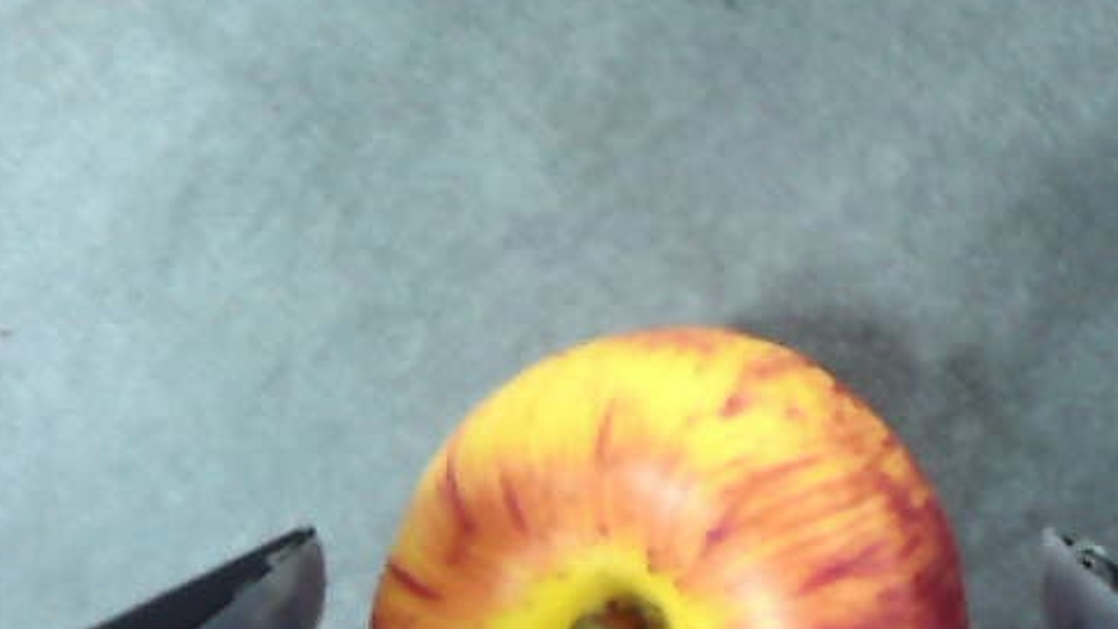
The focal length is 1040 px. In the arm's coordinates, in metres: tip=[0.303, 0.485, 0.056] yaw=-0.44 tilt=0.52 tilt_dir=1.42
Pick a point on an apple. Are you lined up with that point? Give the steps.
Apple: pixel (665, 618)
Going straight down, the gripper lands at: (705, 558)
Gap right in the picture: about 0.000 m
Gap up in the picture: about -0.004 m
Picture right, in the arm's axes = (cos(yaw), sin(yaw)) = (cos(-0.44), sin(-0.44)) = (0.905, -0.426)
Picture up, in the arm's axes = (-sin(yaw), cos(yaw)) = (0.426, 0.905)
Move = gap right * picture right + gap up * picture up = 0.000 * (0.905, -0.426) + (-0.004) * (0.426, 0.905) = (-0.002, -0.004) m
Goal = tip + move = (0.303, 0.485) + (-0.002, -0.004) = (0.301, 0.481) m
Distance to move = sqrt((-0.002)^2 + (-0.004)^2) = 0.004 m
Lined up (within 0.02 m)? 0.004 < 0.02, so yes
